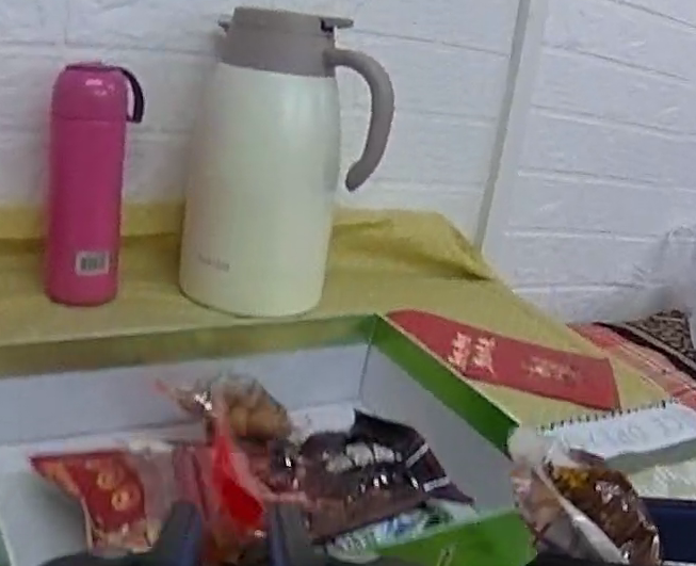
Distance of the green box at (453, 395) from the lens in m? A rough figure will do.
0.48
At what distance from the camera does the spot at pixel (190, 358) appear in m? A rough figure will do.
0.48
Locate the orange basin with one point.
not visible
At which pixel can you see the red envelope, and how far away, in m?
(507, 358), 0.68 m
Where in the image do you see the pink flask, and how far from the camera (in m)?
(85, 183), 0.62 m
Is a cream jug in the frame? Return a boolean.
true
